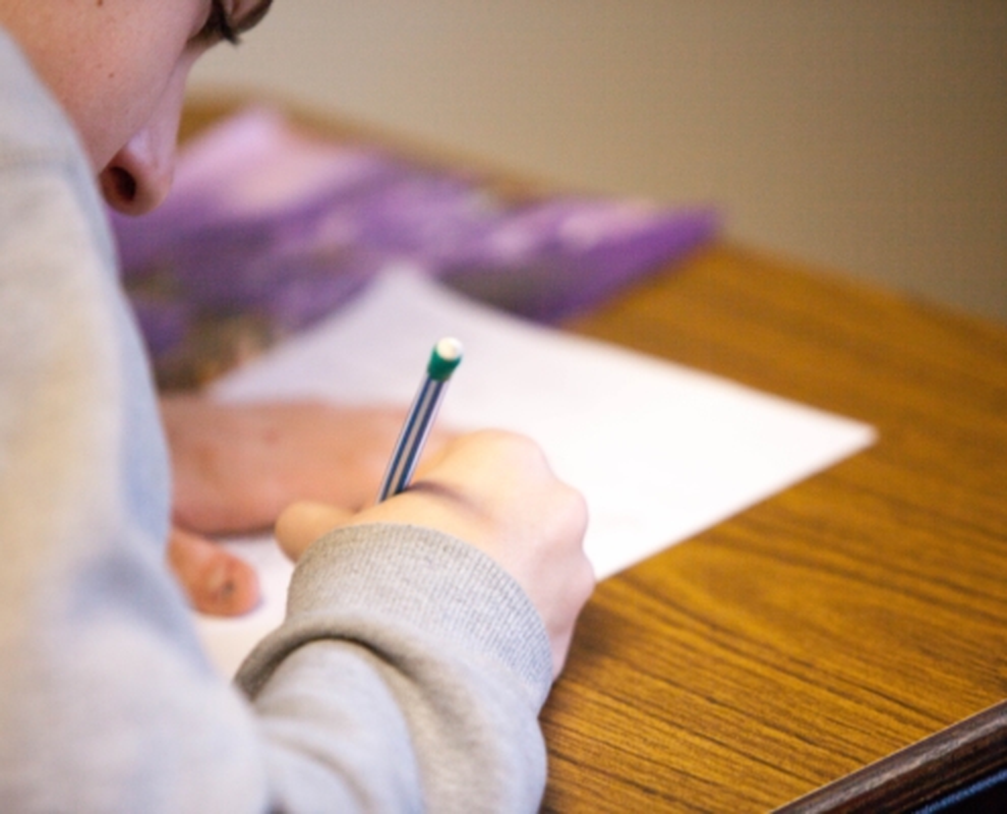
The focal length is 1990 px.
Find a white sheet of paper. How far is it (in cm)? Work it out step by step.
Pixel: (558, 399)
Endpoints: (216, 393), (869, 442)
Apparent span = sqrt((869 - 216)^2 + (442 - 393)^2) = 655 px
Real span: about 25.4 cm
Distance from the camera = focal length * real span / apparent span = 1990 * 25.4 / 655 = 77.2 cm
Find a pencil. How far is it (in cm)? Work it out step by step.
Pixel: (422, 418)
Endpoints: (381, 501), (452, 338)
Apparent span = sqrt((452 - 381)^2 + (501 - 338)^2) = 178 px
Real span: about 5.3 cm
Distance from the camera = focal length * real span / apparent span = 1990 * 5.3 / 178 = 59.3 cm
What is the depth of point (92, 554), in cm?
46.2
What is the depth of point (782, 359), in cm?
81.7
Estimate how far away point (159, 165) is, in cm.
61.3
